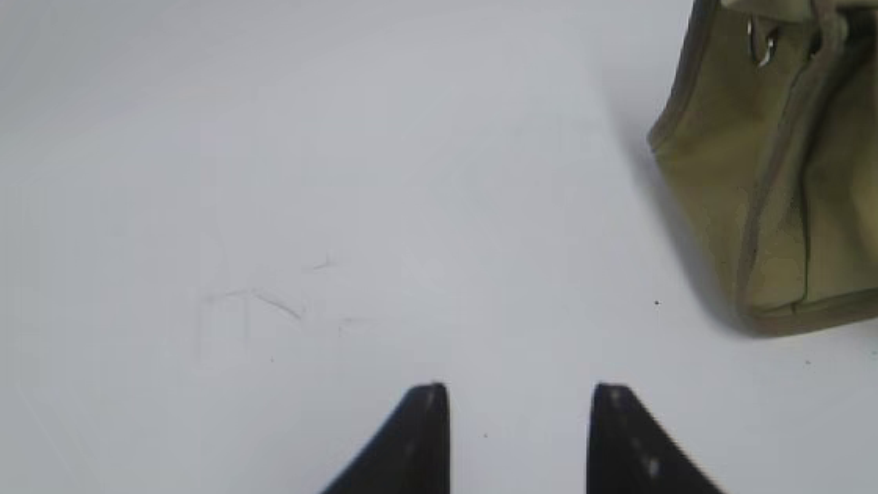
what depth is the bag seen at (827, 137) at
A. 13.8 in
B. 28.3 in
A
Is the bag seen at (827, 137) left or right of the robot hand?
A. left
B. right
B
